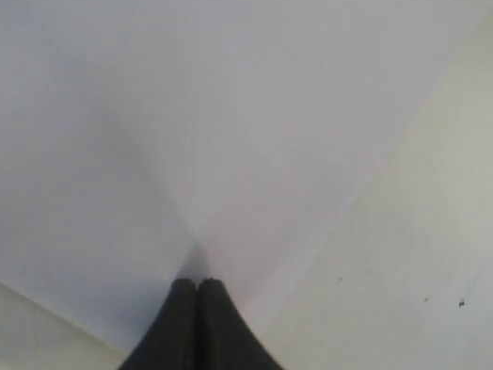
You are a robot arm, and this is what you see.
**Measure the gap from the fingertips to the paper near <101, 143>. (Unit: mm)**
I'd put it at 50 mm.

